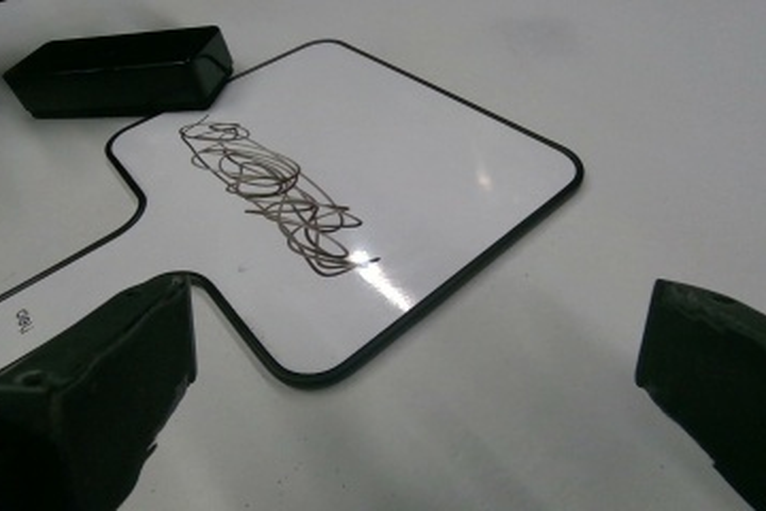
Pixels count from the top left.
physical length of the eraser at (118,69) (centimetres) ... 13.1
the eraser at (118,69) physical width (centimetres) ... 4.7
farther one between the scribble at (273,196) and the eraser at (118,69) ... eraser
